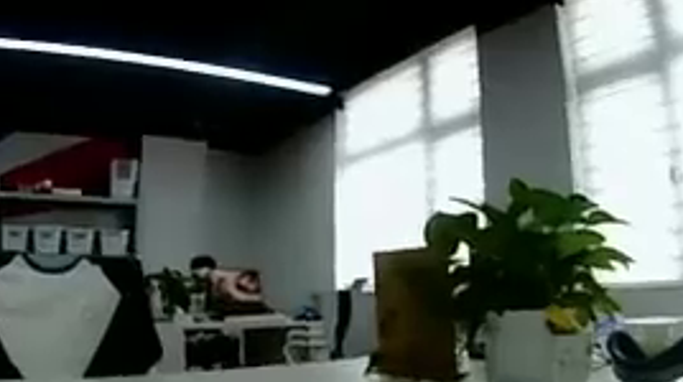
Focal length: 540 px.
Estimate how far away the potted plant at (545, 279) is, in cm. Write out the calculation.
Real span ≈ 30.8 cm
Endpoints: (458, 314), (619, 250)
Span in pixels = sqrt((619 - 458)^2 + (314 - 250)^2) = 173 px
Distance = focal length * real span / span in pixels = 540 * 30.8 / 173 = 96.1 cm
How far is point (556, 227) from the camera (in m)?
0.911
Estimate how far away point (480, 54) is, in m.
3.272
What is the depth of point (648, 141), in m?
2.441
